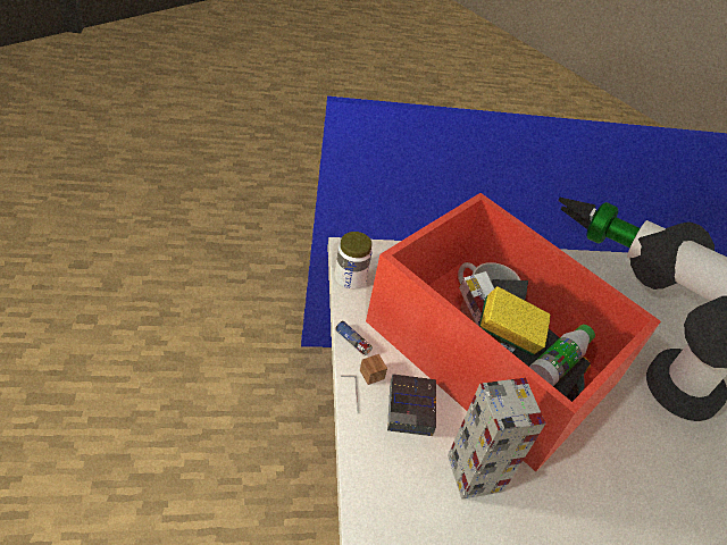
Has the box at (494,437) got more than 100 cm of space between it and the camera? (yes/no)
no
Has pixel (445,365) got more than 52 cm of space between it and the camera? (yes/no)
yes
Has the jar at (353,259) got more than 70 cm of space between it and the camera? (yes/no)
yes
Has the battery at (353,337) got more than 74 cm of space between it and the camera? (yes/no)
yes
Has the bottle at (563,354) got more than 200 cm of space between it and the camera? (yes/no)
no
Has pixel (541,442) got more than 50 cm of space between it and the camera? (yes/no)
yes
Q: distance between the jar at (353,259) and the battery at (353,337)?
about 13.9 cm
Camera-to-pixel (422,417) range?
about 104.2 cm
